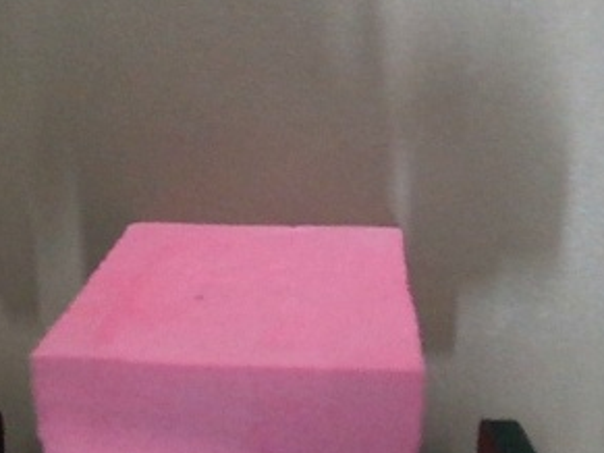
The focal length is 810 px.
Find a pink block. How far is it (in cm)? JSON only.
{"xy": [229, 377], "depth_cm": 11.8}
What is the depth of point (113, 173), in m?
0.176
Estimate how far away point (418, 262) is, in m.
0.175
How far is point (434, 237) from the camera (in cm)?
17.3
